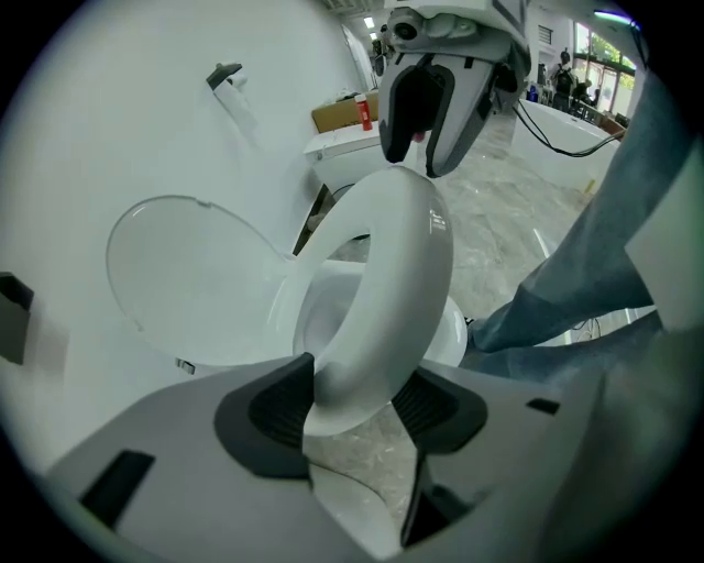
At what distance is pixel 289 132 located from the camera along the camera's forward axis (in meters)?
0.861

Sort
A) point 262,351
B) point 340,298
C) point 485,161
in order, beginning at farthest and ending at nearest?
point 485,161 → point 340,298 → point 262,351

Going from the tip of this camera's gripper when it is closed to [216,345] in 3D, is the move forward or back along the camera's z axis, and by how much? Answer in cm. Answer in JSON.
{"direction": "forward", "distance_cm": 18.2}

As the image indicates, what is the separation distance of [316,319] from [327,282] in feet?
0.411

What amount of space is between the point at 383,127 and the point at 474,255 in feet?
2.851

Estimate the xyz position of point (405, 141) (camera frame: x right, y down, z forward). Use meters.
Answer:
(0.051, -0.130, 0.125)

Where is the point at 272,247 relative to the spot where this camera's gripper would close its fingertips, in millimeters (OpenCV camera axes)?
(-236, -142, 337)

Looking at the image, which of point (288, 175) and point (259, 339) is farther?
point (288, 175)

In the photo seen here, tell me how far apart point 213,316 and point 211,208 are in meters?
0.247

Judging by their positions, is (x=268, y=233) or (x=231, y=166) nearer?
(x=231, y=166)

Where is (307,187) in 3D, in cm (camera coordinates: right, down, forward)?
(-32.5, -68.1, 111.9)

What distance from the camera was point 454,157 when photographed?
0.094 meters

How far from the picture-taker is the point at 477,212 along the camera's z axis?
849 millimetres

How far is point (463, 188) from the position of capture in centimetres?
96.6

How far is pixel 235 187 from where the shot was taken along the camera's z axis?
598 mm

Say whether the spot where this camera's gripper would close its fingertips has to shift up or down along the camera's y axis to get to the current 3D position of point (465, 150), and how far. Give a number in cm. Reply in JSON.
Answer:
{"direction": "up", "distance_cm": 15.1}

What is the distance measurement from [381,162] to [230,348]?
109.3 centimetres

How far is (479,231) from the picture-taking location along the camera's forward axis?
0.793 m

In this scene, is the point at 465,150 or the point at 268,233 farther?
the point at 268,233

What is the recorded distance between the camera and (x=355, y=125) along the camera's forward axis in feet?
2.871

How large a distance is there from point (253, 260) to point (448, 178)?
1.397 meters

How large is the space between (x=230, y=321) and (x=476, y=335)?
0.750m

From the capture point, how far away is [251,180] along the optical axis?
0.671m

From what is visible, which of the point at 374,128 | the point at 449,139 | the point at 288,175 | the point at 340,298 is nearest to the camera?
the point at 449,139

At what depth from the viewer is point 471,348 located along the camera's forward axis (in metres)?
0.529

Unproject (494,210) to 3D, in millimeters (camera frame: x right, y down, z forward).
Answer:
(927, -440, 822)

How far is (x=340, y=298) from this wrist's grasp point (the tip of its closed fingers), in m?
0.400
